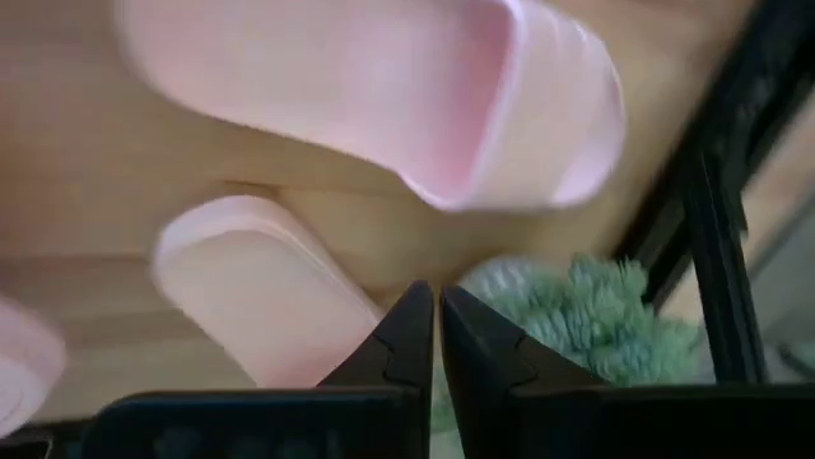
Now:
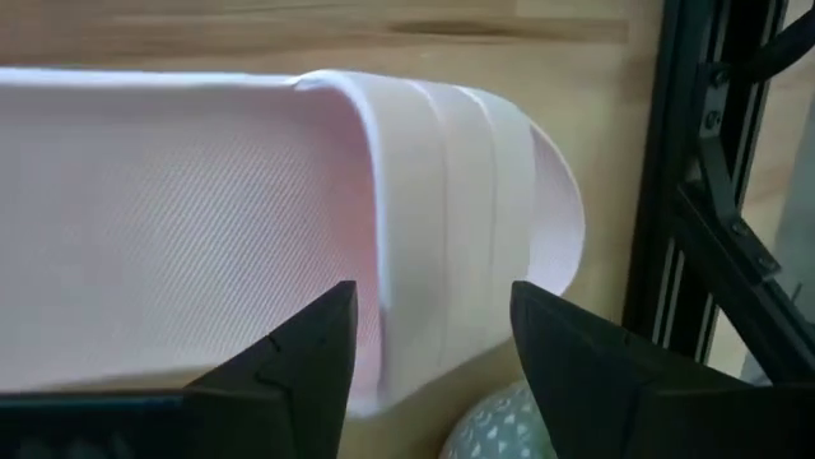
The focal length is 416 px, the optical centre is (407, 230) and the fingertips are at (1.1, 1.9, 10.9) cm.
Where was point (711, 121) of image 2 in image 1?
[750, 111]
